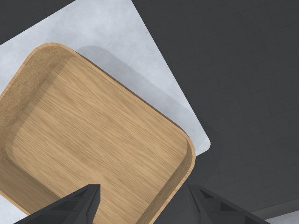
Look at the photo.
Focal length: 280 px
the bin @ (87,140) range from camera	41.2 centimetres
pixel (181,66) depth value	40.7 centimetres
direct distance the bin @ (87,140)–pixel (5,179)	11.9 centimetres
pixel (37,165) range from camera	41.8 centimetres
sensor-to-pixel (5,179) distance	36.9 centimetres
lens-to-pixel (217,126) distance	40.5 centimetres
